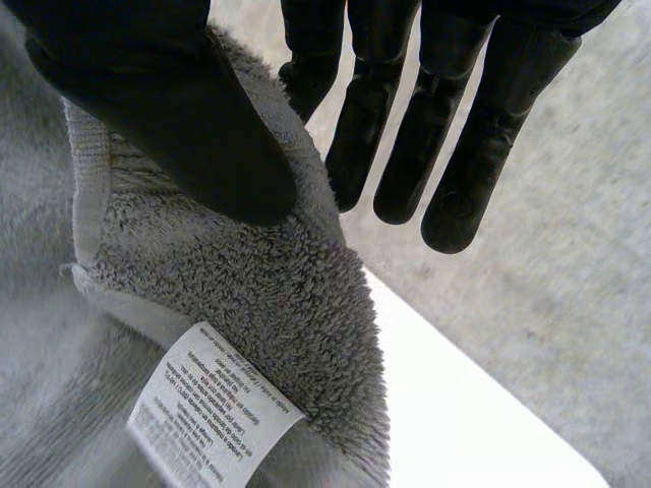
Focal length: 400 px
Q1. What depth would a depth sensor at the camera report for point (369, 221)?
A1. From where the picture was taken, point (369, 221) is about 30.7 inches away.

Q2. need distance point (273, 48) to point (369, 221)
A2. The straight-line distance between point (273, 48) and point (369, 221) is 16.3 inches.

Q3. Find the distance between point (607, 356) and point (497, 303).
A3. A straight line from point (607, 356) to point (497, 303) would be 6.9 inches long.

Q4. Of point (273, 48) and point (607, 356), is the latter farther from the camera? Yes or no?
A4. no

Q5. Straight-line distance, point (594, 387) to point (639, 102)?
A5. Straight-line distance, point (594, 387) to point (639, 102): 17.2 inches.

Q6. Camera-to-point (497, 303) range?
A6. Relative to the camera, point (497, 303) sits at a depth of 27.1 inches.

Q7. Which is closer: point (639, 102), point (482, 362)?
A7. Of point (639, 102) and point (482, 362), the lower depth value goes to point (639, 102).

